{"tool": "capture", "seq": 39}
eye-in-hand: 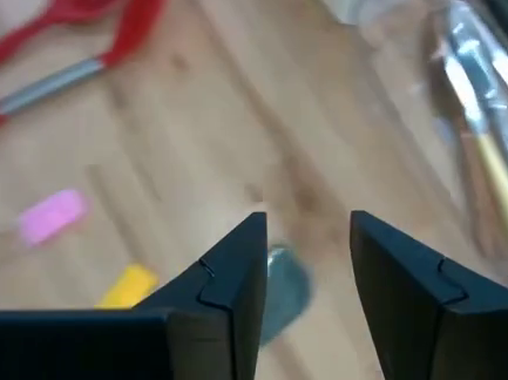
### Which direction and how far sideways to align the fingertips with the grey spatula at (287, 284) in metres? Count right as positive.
-0.004

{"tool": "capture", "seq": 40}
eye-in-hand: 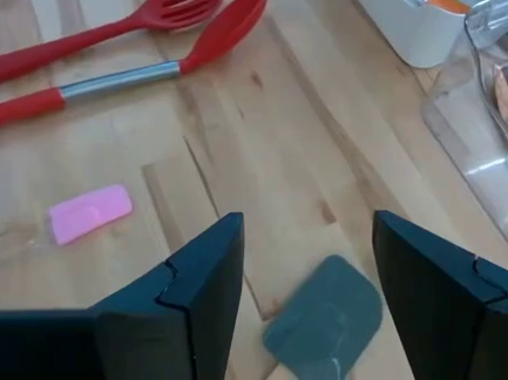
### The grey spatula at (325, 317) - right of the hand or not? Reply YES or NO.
YES.

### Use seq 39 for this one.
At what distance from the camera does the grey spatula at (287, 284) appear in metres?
0.333

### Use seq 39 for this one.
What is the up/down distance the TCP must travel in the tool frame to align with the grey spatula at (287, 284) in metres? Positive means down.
0.157

